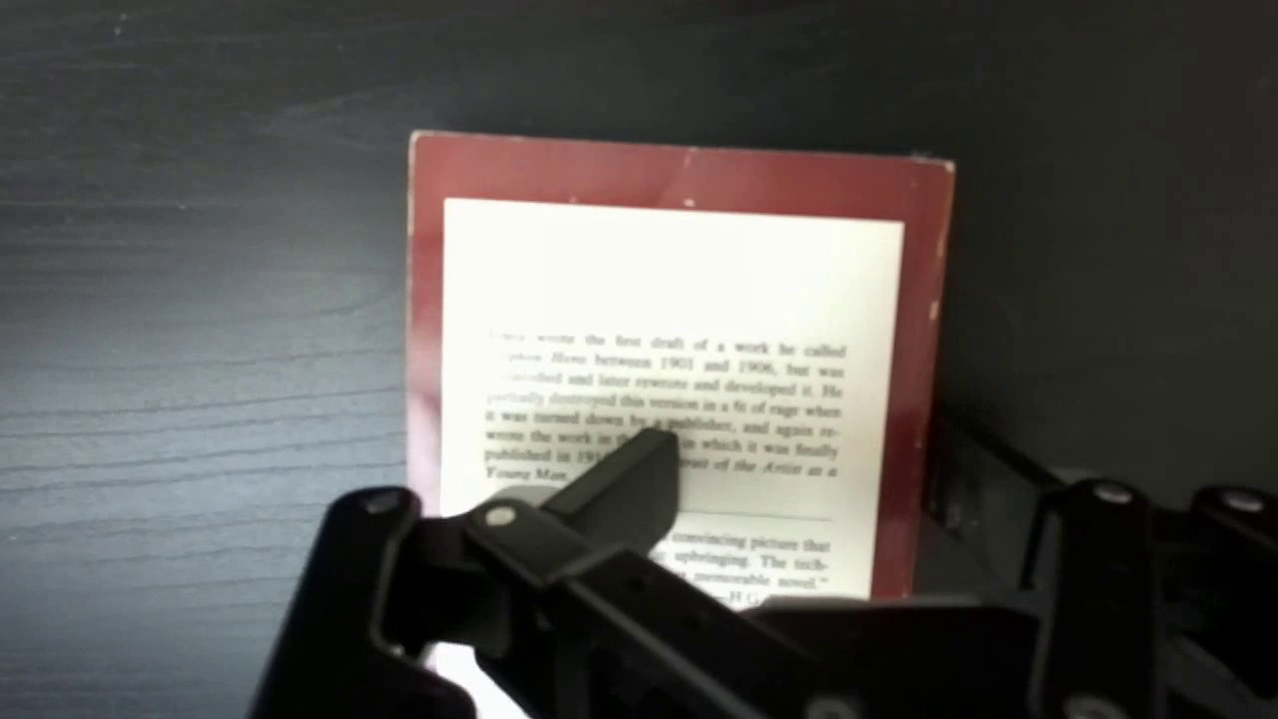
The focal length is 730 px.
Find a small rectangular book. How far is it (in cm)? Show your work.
Location: (685, 291)
Endpoints: (408, 360), (932, 387)
Apparent span = √((932 − 408)² + (387 − 360)²) = 525 px
Physical span ≈ 10.8 cm
Depth = focal length × physical span ÷ apparent span = 730 × 10.8 ÷ 525 = 15.0 cm
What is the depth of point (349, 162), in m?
0.159
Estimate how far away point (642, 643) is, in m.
0.082
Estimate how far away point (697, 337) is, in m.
0.150
